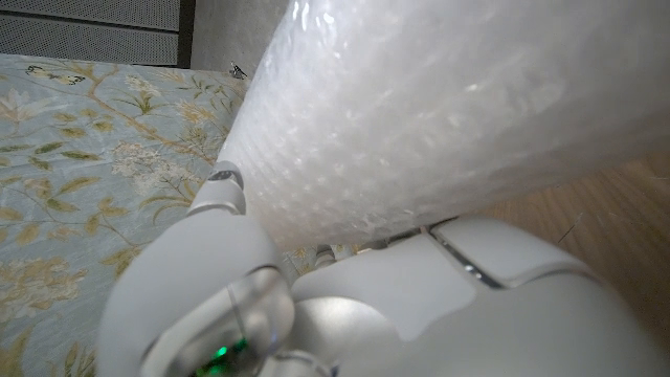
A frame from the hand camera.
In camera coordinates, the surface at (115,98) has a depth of 54.0 centimeters.
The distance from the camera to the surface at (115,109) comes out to 52.0 centimeters.
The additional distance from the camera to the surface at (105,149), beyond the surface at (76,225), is 9.5 centimeters.
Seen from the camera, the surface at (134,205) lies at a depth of 41.1 centimeters.
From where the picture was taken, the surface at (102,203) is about 38.4 centimeters away.
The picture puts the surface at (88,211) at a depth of 36.7 centimeters.
